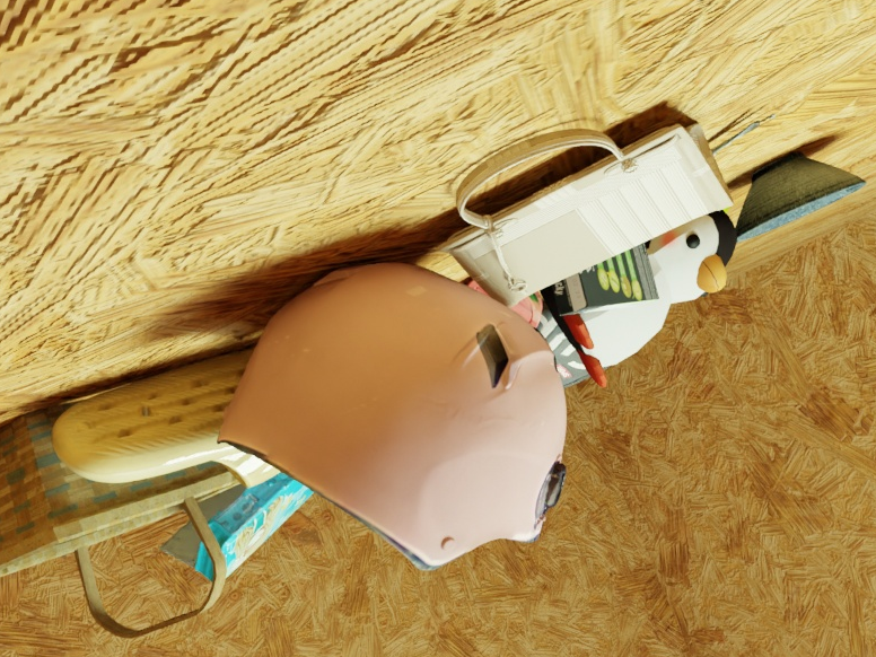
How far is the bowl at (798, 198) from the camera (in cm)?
104.7
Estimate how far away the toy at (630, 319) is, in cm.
98.4
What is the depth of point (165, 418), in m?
0.771
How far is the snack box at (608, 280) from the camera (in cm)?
83.9
